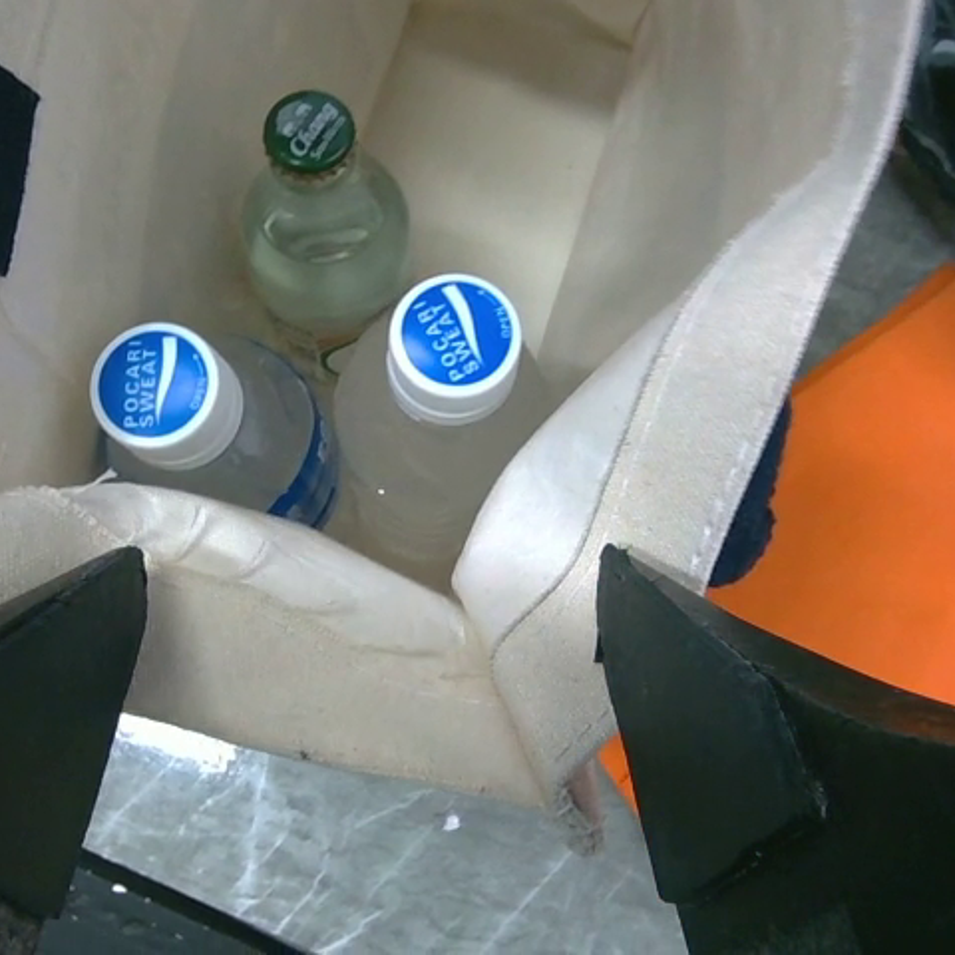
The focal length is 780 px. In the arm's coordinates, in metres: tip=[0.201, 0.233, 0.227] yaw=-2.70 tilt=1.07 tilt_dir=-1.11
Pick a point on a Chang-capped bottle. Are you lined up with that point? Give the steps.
Chang-capped bottle: at (327, 213)
Going straight down, the gripper lands at: (369, 572)
Offset right in the image ≈ -0.020 m
Offset up in the image ≈ 0.118 m
Image right, in the arm's axes = (cos(yaw), sin(yaw)) = (cos(-2.70), sin(-2.70)) = (-0.904, -0.427)
Image up, in the arm's axes = (-sin(yaw), cos(yaw)) = (0.427, -0.904)
Move = offset right · image right + offset up · image up = -0.020 · (-0.904, -0.427) + 0.118 · (0.427, -0.904) = (0.068, -0.098) m
Target = tip + move = (0.201, 0.233) + (0.068, -0.098) = (0.269, 0.135) m
Length of the move = √(0.068² + (-0.098)²) = 0.119 m
Lined up (within 0.02 m)? 0.119 ≥ 0.02, so no
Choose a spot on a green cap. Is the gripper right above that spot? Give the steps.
Green cap: at (309, 130)
Going straight down, the gripper lands at: (369, 572)
Offset right in the image ≈ -0.022 m
Offset up in the image ≈ 0.131 m
Image right, in the arm's axes = (cos(yaw), sin(yaw)) = (cos(-2.70), sin(-2.70)) = (-0.904, -0.427)
Image up, in the arm's axes = (-sin(yaw), cos(yaw)) = (0.427, -0.904)
Move = offset right · image right + offset up · image up = -0.022 · (-0.904, -0.427) + 0.131 · (0.427, -0.904) = (0.076, -0.109) m
Target = tip + move = (0.201, 0.233) + (0.076, -0.109) = (0.277, 0.124) m
Length of the move = √(0.076² + (-0.109)²) = 0.133 m
Lined up (within 0.02 m)? 0.133 ≥ 0.02, so no
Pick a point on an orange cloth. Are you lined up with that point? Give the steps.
Orange cloth: at (884, 575)
Going straight down, the gripper lands at: (369, 572)
Offset right in the image ≈ 0.204 m
Offset up in the image ≈ 0.010 m
Image right, in the arm's axes = (cos(yaw), sin(yaw)) = (cos(-2.70), sin(-2.70)) = (-0.904, -0.427)
Image up, in the arm's axes = (-sin(yaw), cos(yaw)) = (0.427, -0.904)
Move = offset right · image right + offset up · image up = 0.204 · (-0.904, -0.427) + 0.010 · (0.427, -0.904) = (-0.180, -0.096) m
Target = tip + move = (0.201, 0.233) + (-0.180, -0.096) = (0.021, 0.137) m
Length of the move = √((-0.180)² + (-0.096)²) = 0.204 m
Lined up (within 0.02 m)? 0.204 ≥ 0.02, so no
